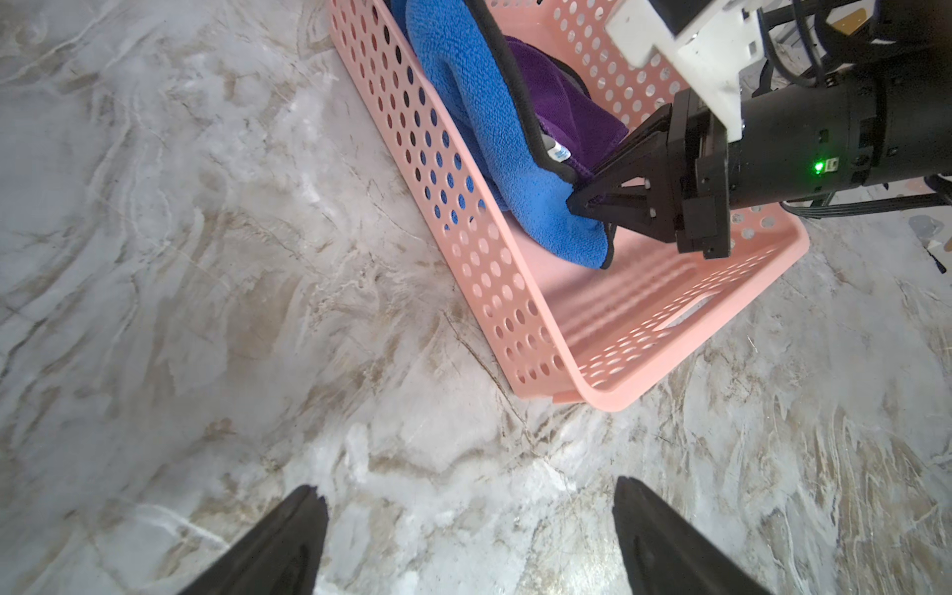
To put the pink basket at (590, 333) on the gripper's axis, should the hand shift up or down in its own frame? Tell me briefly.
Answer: Go down.
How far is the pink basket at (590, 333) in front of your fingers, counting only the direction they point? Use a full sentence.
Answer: In the pointing direction, the distance still to close between the jaws and the pink basket at (590, 333) is 6.4 in.
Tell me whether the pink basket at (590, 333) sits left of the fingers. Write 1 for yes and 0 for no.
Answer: 0
